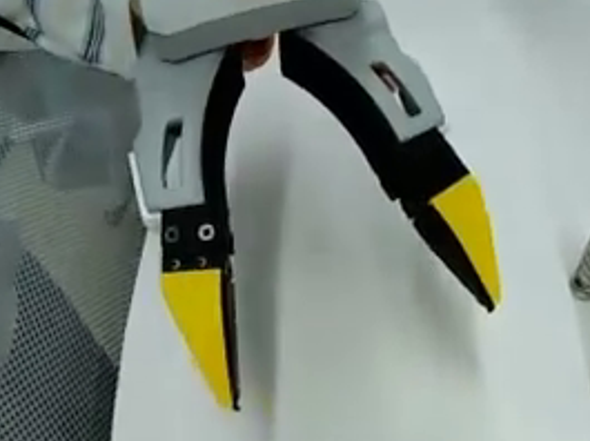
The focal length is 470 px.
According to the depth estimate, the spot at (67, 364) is ten inches from the camera.
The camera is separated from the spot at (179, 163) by six inches.
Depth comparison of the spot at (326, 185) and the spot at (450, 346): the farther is the spot at (326, 185).
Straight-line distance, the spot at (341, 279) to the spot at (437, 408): three inches.
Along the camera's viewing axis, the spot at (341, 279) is nine inches out.
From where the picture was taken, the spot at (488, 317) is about eight inches away.
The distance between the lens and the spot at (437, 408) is seven inches.
